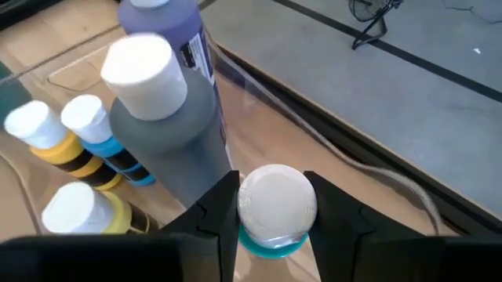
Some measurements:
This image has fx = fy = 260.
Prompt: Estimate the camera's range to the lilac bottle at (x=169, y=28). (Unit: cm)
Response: 14.8 centimetres

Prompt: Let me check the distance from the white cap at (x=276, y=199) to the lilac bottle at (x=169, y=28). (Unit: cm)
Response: 11.9 centimetres

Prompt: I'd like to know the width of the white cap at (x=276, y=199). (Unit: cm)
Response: 2.6 centimetres

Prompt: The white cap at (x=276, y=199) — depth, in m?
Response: 0.084 metres

